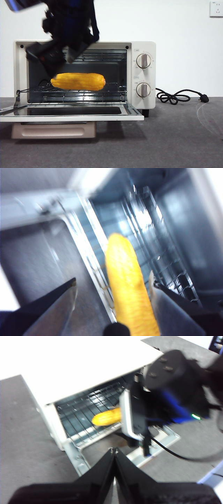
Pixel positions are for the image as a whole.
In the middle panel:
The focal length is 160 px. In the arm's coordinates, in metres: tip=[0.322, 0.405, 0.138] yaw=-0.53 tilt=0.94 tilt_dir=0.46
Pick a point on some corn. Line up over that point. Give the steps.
Corn: at (127, 291)
Where the gripper would land: (114, 282)
Offset right in the image ≈ 0.005 m
Offset up in the image ≈ -0.008 m
Image right, in the arm's axes = (cos(yaw), sin(yaw)) = (cos(-0.53), sin(-0.53)) = (0.863, -0.506)
Image up, in the arm's axes = (-sin(yaw), cos(yaw)) = (0.506, 0.863)
Move = offset right × image right + offset up × image up = 0.005 × (0.863, -0.506) + (-0.008) × (0.506, 0.863) = (0.000, -0.009) m
New position = tip + move = (0.322, 0.405) + (0.000, -0.009) = (0.322, 0.396) m
Length of the move = √(0.000² + (-0.009)²) = 0.009 m
Lined up before moving (within 0.02 m)? 0.009 < 0.02, so yes
